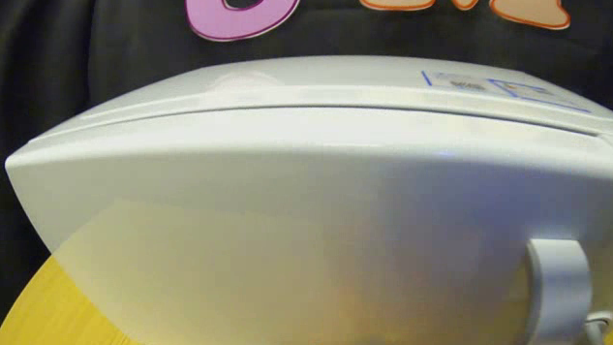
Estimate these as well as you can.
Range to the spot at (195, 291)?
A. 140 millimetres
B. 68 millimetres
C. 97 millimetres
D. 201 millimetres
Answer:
A.
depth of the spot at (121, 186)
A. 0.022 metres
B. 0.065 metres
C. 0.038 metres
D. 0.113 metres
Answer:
D.
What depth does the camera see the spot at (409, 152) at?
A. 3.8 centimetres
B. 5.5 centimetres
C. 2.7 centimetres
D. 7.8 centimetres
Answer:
D.
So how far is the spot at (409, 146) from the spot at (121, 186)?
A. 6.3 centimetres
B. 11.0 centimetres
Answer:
B.
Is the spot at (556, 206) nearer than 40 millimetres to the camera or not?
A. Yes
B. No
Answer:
B.
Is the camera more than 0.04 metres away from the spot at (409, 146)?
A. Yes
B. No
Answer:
A.
